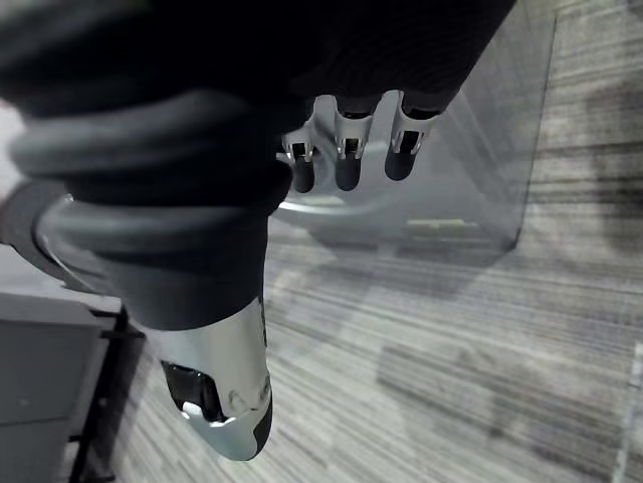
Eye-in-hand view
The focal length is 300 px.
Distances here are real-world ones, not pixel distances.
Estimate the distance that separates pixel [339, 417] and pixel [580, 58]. 83.8 cm.
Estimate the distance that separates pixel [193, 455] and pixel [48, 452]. 62.5 cm.
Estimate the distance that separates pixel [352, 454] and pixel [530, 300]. 47.1 cm.
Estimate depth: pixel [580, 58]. 51.9 cm.
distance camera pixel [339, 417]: 69.0 cm.
